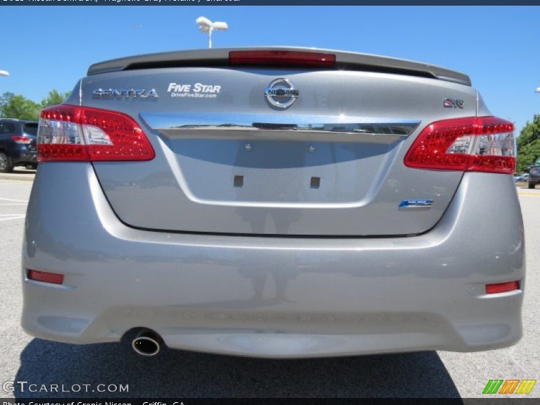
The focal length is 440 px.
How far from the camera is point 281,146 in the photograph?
1.65 metres

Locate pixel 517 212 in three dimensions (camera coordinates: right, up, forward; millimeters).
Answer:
(973, -39, 1715)

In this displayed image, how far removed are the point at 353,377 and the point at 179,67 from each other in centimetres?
172

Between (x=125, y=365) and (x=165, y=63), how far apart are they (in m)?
1.57

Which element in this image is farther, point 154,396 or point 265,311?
point 154,396

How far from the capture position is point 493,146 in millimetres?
1717

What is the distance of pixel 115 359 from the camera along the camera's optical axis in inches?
94.4

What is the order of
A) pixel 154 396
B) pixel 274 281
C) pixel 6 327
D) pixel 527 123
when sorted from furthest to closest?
pixel 527 123 → pixel 6 327 → pixel 154 396 → pixel 274 281

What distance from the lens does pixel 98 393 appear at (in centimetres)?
208

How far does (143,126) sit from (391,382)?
1.72 meters

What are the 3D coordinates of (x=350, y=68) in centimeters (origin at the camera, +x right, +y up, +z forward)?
(32, 53, 173)

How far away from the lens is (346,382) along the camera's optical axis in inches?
86.5

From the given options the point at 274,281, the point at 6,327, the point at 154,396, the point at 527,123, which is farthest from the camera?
the point at 527,123

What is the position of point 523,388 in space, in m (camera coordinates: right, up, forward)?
(1.28, -0.94, 2.20)

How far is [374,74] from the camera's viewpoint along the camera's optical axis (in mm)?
1700

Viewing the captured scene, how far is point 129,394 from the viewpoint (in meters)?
2.07

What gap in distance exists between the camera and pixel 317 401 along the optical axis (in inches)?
79.7

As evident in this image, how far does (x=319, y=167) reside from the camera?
1.64m

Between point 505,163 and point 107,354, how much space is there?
7.27ft

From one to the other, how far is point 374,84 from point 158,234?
100 centimetres

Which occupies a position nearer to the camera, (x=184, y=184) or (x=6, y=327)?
(x=184, y=184)

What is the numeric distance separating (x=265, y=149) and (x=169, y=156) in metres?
0.36

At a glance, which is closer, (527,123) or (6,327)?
(6,327)
